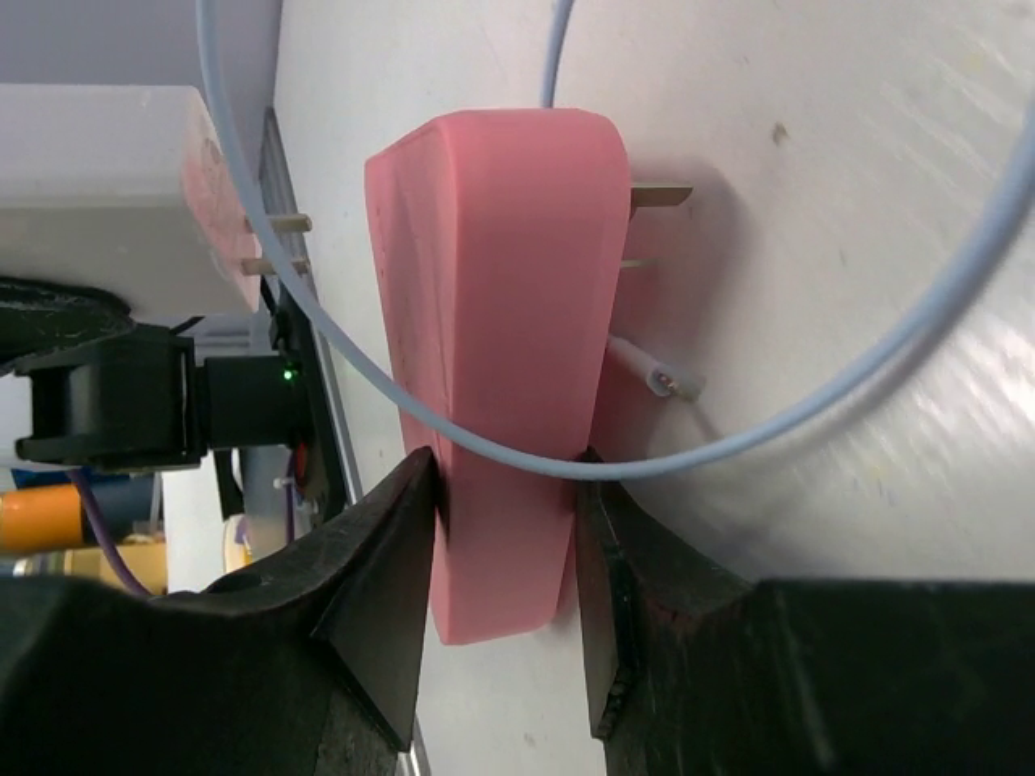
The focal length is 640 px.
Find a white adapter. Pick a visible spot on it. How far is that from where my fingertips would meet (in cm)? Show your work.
Where the fingertips would meet: at (507, 463), depth ≈ 14.9 cm
White adapter: at (120, 202), depth ≈ 12.2 cm
Ahead = object depth − fingertip depth = 12.2 − 14.9 = -2.7 cm
Right of the fingertips ≈ -7.5 cm
Down from the fingertips ≈ -5.4 cm
Distance = √(ahead² + right² + down²) = √((-2.7)² + (-7.5)² + (-5.4)²) = 9.6 cm
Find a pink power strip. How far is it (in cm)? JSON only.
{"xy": [497, 209], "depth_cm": 9.6}
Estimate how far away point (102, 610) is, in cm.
3.9
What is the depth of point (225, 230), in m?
0.14
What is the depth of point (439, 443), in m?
0.13
